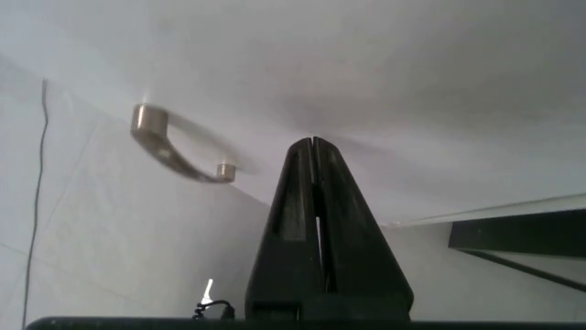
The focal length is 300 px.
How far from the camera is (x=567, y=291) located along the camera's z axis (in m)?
0.816

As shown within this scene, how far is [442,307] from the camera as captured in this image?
0.841 metres

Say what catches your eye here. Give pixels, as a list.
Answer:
- handle (168,154)

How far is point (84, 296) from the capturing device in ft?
3.054

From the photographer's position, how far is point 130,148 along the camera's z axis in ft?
3.314
